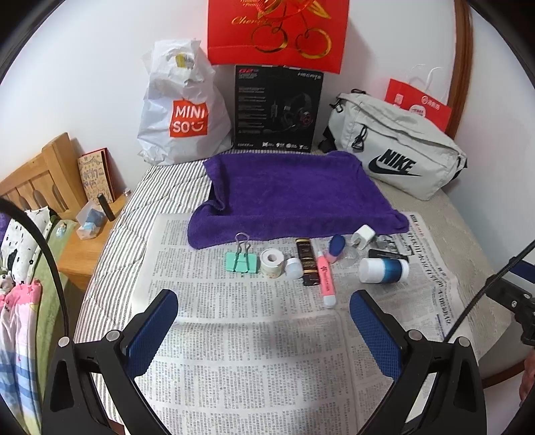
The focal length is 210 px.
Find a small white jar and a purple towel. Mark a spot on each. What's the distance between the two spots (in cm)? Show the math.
Small white jar: pixel (293, 267), depth: about 26.5 cm
Purple towel: pixel (291, 191), depth: about 39.8 cm
Gap in the image plane: about 12.8 cm
Depth gap = 39.8 - 26.5 = 13.3 cm
Straight-line distance = sqrt(gap in the image plane^2 + depth gap^2) = sqrt(12.8^2 + 13.3^2) = 18.5 cm
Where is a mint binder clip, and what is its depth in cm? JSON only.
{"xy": [242, 261], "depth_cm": 27.9}
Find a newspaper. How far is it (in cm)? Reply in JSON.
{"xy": [254, 351], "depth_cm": 19.9}
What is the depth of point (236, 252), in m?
0.30
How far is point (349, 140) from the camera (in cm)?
44.2
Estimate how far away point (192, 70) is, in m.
0.27
